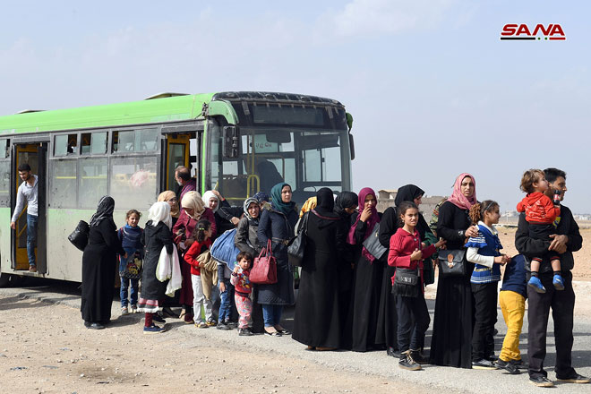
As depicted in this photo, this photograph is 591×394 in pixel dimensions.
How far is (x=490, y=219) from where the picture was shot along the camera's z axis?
26.4 feet

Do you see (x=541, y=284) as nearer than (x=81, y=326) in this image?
Yes

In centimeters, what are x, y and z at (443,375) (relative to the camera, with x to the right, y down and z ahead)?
(132, 159, 780)

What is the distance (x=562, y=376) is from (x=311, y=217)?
3.06 m

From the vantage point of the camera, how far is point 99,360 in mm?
8992

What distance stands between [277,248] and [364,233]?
55.0 inches

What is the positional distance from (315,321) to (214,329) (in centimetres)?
189

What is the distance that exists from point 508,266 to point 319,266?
2119mm

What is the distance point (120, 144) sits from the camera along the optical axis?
13.1 m

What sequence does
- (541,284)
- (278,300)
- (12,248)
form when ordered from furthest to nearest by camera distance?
(12,248)
(278,300)
(541,284)

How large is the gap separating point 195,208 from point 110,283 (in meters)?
1.64

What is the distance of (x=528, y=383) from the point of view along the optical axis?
743 centimetres

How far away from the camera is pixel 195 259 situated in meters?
10.8

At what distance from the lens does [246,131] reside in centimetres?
1188

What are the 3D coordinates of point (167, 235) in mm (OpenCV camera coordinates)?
(-1551, 459, 10578)

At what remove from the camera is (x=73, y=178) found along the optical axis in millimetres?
13836

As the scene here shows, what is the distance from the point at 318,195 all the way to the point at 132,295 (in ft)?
12.9

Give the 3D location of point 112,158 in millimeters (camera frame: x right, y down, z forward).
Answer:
(-2762, -588, 13219)

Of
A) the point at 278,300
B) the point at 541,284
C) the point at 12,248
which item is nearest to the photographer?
the point at 541,284

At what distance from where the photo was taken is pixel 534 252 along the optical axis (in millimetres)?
7258

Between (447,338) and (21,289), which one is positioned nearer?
(447,338)

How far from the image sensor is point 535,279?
7250 millimetres
